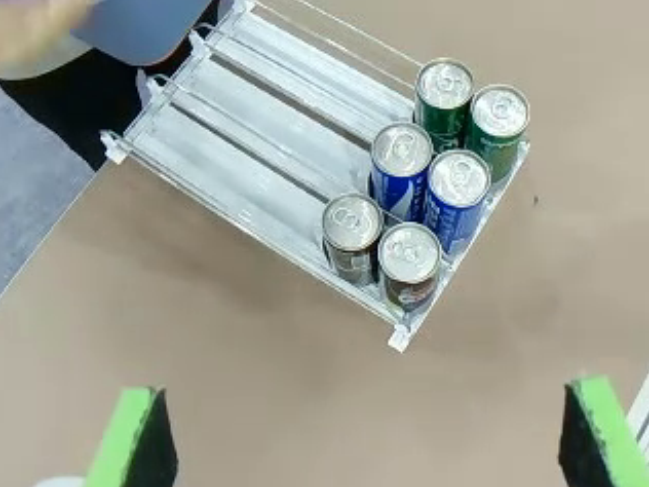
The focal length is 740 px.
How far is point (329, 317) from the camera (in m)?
0.70
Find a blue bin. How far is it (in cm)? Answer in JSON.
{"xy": [140, 5], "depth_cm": 48.7}
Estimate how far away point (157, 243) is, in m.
0.73
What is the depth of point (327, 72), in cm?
80.6
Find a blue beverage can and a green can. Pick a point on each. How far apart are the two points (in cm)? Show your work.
Blue beverage can: at (403, 151), depth ≈ 61.5 cm
Green can: at (500, 109), depth ≈ 62.8 cm
Offset in the image plane ≈ 9.1 cm
Depth offset = 62.8 - 61.5 = 1.3 cm
Distance = √(offset in the image plane² + depth offset²) = √(9.1² + 1.3²) = 9.2 cm
